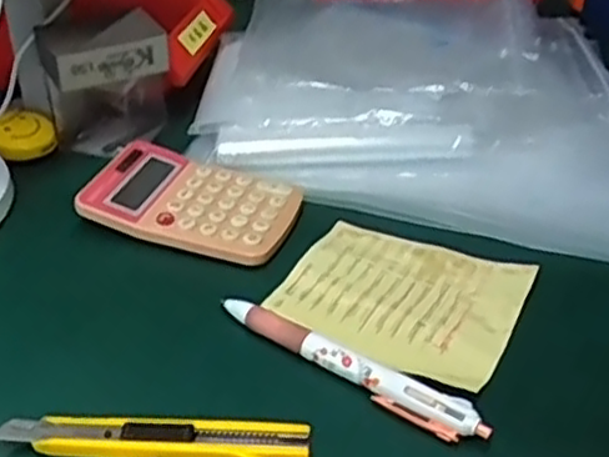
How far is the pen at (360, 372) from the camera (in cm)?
38.0
